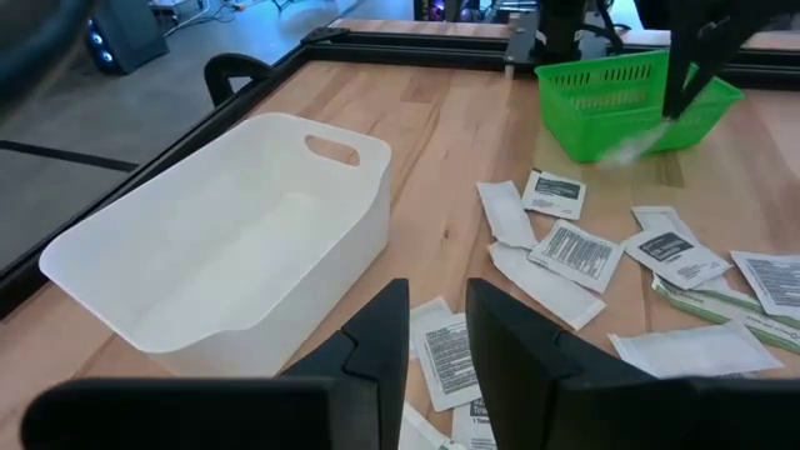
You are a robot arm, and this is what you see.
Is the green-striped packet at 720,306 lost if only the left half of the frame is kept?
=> Yes.
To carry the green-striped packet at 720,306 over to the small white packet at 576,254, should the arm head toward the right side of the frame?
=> No.
